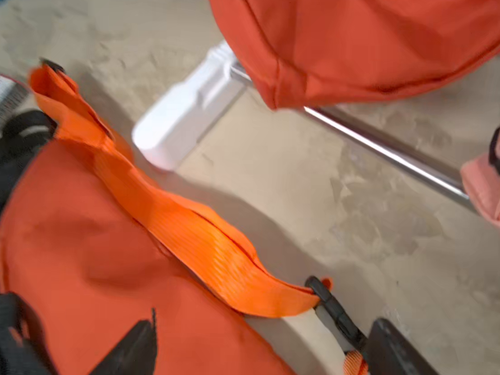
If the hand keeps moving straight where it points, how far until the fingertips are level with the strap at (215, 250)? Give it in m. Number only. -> 0.124
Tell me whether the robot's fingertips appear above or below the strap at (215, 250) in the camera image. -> below
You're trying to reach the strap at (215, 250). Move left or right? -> left
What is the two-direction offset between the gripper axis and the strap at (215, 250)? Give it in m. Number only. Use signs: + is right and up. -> (-0.039, -0.074)
